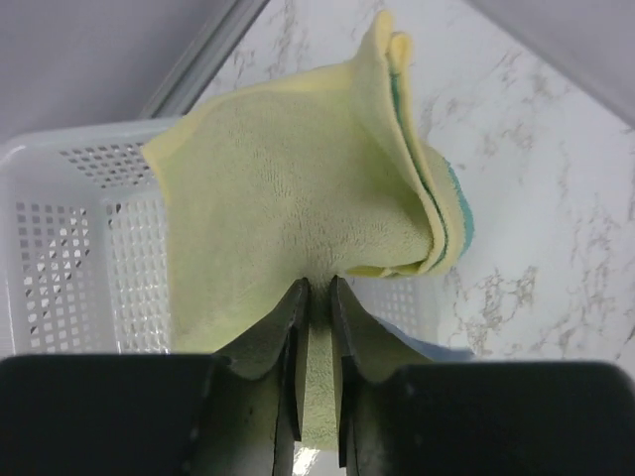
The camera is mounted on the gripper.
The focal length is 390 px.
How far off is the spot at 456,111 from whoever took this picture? 45.8 centimetres
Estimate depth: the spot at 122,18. 33.5 centimetres
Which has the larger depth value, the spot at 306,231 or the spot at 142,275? The spot at 142,275
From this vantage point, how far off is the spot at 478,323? 45.4 centimetres
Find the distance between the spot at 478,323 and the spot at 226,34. 44.3 centimetres
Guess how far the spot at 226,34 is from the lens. 43.9 centimetres
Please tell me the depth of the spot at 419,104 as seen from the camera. 45.3 centimetres
